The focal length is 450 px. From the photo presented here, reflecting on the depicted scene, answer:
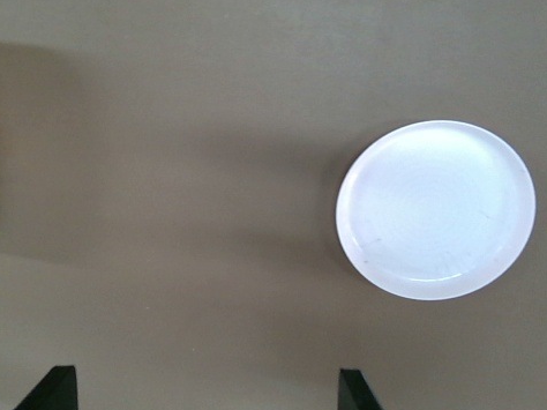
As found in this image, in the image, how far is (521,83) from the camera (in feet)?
1.397

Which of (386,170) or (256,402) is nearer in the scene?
(386,170)

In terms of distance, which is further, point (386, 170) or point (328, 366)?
point (328, 366)

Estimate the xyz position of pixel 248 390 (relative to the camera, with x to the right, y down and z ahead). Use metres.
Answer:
(-0.032, 0.236, 0.559)

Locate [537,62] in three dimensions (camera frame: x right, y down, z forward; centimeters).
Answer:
(23.7, -12.8, 42.0)

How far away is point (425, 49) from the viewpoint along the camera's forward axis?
0.429 m

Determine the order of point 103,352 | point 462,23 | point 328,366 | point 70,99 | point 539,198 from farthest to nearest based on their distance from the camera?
point 103,352
point 328,366
point 70,99
point 539,198
point 462,23

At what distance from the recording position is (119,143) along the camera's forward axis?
49.4 cm

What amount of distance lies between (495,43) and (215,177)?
0.297 metres

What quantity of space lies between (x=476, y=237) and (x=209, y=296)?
29.9 centimetres

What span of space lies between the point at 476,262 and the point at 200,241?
29.6cm

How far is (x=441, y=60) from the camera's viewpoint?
0.429m

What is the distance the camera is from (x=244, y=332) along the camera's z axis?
21.13 inches

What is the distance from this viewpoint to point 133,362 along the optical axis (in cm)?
57.3

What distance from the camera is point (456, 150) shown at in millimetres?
442

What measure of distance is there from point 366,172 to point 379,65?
10.3 centimetres

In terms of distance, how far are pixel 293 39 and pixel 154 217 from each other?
247 mm

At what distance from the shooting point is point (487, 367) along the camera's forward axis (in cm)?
50.6

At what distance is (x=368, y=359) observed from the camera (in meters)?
0.523

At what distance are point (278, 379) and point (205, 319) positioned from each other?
117 millimetres

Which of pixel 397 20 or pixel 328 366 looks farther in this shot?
pixel 328 366

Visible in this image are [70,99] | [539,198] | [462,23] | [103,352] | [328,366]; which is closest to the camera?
[462,23]

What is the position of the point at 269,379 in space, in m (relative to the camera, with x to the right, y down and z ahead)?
(-0.005, 0.217, 0.550)
